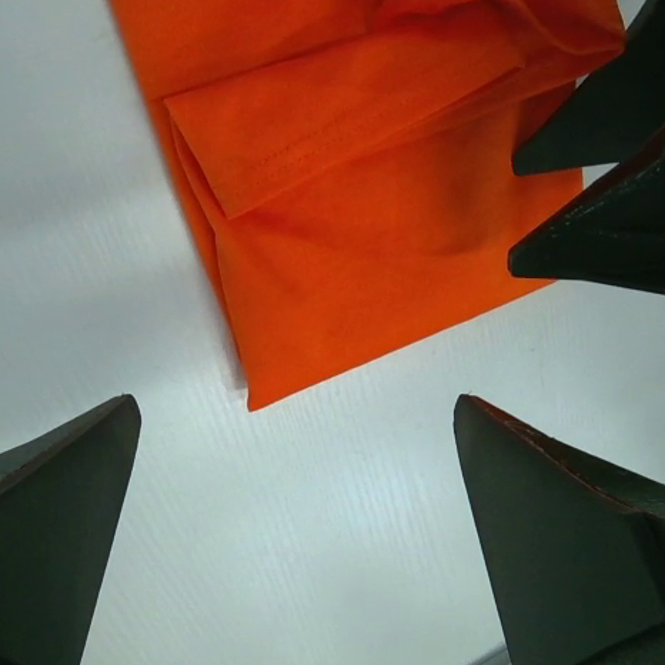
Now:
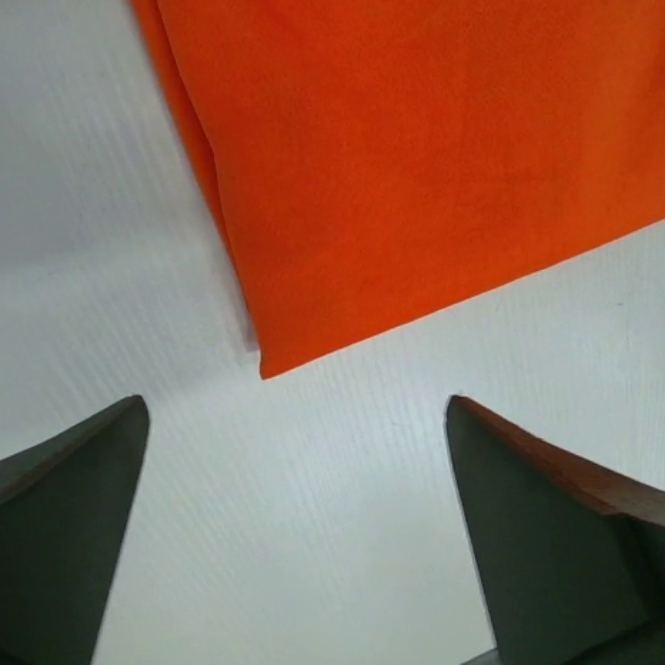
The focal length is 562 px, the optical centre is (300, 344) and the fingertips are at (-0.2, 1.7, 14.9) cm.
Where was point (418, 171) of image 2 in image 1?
[366, 249]
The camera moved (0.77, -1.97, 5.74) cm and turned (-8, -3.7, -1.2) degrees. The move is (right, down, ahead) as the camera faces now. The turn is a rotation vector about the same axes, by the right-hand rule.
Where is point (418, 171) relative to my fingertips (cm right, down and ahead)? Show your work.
Match in image 1: (366, 249)
Lens distortion: small
Without the rotation = (366, 249) rotated by (8, 3.7, 1.2) degrees = (409, 166)
Parallax in x = 409 − 418 = -9 px, too small to triangulate
Depth by eye ≈ 19.7 cm
Right of the camera = (x − centre x) × depth ÷ focal length = (418 − 300) × 19.7 ÷ 562 = 4.1 cm
Down from the camera = (y − centre y) × depth ÷ focal length = (171 − 344) × 19.7 ÷ 562 = -6.1 cm
Offset = (right, down, depth) − fingertips = (4.1, -6.1, 19.7) − (-0.2, 1.7, 14.9) = (4.3, -7.8, 4.8) cm
Between the fingers? no
